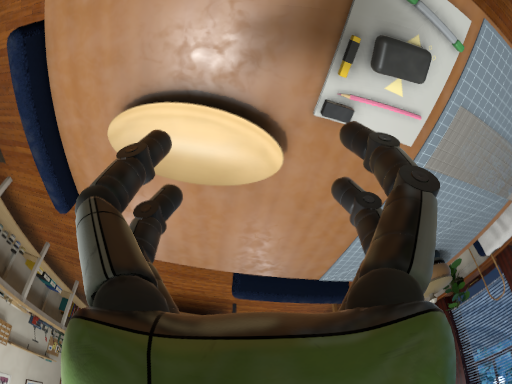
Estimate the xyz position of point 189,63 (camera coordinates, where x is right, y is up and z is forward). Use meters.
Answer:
(-0.099, 0.191, 0.311)

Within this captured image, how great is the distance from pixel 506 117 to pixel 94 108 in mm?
885

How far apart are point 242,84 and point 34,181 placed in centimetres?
220.4

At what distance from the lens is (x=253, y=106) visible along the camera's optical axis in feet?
1.188

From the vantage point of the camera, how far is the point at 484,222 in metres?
0.583

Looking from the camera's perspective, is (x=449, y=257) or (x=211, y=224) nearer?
(x=211, y=224)

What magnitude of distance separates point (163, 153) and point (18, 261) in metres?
3.691

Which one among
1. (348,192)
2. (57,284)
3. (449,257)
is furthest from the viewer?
(57,284)

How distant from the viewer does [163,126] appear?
37.7cm

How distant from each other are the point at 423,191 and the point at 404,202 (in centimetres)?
1.3

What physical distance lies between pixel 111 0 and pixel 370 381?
1.428 feet

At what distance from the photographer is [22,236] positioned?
5.399ft

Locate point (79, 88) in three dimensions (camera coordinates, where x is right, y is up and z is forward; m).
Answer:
(-0.316, 0.185, 0.318)

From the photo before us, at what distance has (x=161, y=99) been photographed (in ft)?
1.144

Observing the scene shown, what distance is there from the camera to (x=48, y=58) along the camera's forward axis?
10.46 inches

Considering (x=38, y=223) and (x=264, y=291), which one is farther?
(x=38, y=223)

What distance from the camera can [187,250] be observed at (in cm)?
64.4

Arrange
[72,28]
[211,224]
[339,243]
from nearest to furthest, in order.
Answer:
[72,28], [211,224], [339,243]

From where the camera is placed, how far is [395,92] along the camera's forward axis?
1.059 ft

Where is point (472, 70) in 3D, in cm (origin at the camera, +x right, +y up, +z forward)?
(40.2, 22.6, 27.1)

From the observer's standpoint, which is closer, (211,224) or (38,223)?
(211,224)

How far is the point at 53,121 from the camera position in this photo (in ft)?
1.167

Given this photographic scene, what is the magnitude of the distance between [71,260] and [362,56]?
345.6 centimetres
